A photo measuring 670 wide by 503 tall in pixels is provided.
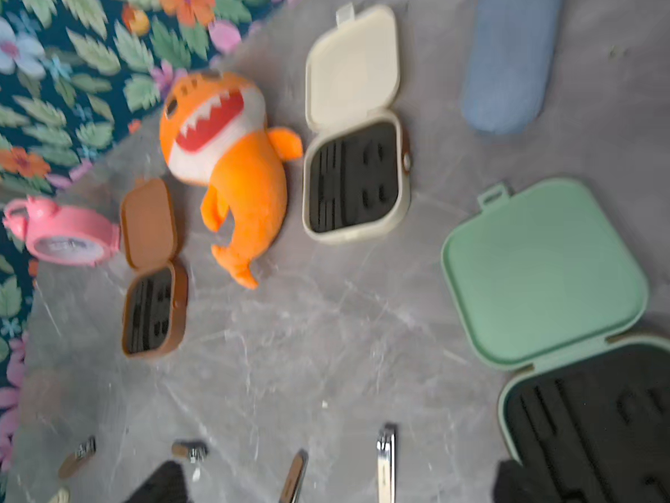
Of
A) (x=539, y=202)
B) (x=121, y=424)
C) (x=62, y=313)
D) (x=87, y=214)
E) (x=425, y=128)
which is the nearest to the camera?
(x=539, y=202)

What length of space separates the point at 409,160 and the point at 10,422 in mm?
849

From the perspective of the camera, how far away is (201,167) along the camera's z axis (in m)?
0.361

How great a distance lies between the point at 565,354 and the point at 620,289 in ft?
0.158

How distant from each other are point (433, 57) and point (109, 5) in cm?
42.4

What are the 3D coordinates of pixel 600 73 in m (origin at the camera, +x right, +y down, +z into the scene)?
(0.178, -0.111, 0.268)

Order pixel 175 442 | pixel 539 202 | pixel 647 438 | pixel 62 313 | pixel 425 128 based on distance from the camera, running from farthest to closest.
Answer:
pixel 62 313
pixel 175 442
pixel 425 128
pixel 539 202
pixel 647 438

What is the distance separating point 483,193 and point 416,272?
2.88 inches

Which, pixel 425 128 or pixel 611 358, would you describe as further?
pixel 425 128

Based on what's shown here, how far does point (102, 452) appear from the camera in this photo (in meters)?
0.479

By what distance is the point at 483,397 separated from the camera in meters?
0.258

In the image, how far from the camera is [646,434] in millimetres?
203

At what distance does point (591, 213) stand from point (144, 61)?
0.592 meters

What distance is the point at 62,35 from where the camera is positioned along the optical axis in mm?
510

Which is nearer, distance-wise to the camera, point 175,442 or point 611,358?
point 611,358

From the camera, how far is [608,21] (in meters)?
0.274

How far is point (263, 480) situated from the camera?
0.335 metres

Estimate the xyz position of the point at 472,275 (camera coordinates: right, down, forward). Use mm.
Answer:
(100, 17, 281)

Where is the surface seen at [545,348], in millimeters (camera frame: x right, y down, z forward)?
(134, 58, 246)

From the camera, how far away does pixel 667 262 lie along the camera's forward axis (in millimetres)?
226

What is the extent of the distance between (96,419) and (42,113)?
0.471 m

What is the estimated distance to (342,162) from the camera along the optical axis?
35.2 cm

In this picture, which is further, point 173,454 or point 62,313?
point 62,313
